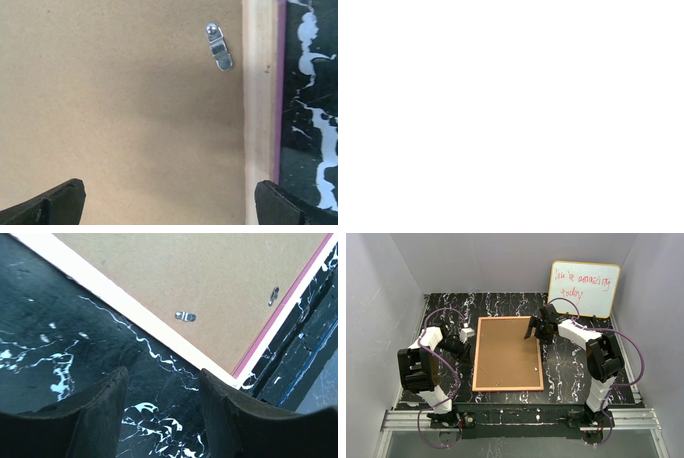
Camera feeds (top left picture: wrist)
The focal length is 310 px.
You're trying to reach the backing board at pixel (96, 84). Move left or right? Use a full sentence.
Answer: The side of the gripper that the backing board at pixel (96, 84) is on is the left.
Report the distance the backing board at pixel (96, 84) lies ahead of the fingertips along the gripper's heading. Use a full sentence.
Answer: The backing board at pixel (96, 84) lies ahead of the gripper tips, along the gripper axis, by 0.089 m.
